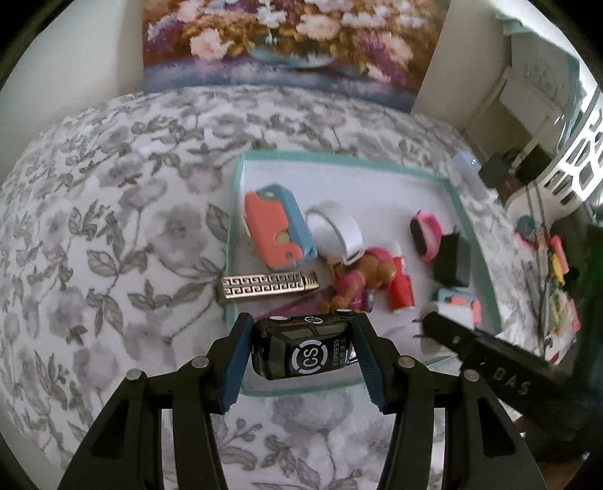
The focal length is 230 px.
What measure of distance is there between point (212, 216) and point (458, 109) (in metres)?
0.693

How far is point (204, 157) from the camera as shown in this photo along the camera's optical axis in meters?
0.253

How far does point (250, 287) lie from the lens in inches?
6.01

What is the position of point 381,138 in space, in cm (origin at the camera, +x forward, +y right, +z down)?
(33.2, 13.6, -20.1)

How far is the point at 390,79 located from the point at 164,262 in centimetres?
51.3

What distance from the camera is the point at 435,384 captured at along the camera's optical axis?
64mm

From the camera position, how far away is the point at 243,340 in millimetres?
99

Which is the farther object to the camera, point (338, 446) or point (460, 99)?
point (460, 99)

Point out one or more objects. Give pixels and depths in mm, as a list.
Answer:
- grey floral bedspread [113,226]: 197 mm
- gold patterned bar [270,287]: 162 mm
- white tape roll [337,232]: 177 mm
- coral-and-blue block [277,230]: 169 mm
- black toy car [305,349]: 101 mm
- teal-rimmed white tray [462,211]: 262 mm

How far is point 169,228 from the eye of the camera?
0.208 meters

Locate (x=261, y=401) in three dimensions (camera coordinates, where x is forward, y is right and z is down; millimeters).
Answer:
(159, -31, 115)

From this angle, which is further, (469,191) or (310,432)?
(469,191)

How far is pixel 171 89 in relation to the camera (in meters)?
0.329

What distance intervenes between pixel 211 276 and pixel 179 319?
4.9 centimetres

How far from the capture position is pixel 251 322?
0.115 metres

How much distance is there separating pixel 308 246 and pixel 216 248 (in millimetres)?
94

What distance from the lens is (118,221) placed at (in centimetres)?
20.0
